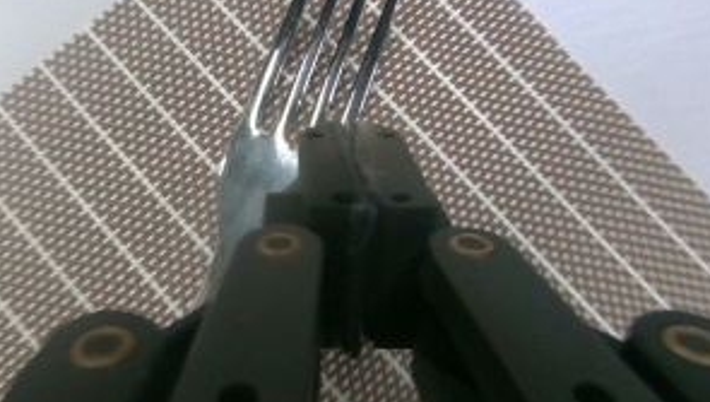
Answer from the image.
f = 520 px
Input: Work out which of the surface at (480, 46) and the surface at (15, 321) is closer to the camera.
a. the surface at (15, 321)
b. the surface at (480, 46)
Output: a
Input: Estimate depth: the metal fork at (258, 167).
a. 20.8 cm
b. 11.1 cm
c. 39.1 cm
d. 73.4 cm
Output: b
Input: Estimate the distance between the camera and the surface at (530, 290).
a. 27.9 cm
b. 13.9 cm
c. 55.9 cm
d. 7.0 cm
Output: d
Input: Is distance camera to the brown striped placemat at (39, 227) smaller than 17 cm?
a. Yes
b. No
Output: a
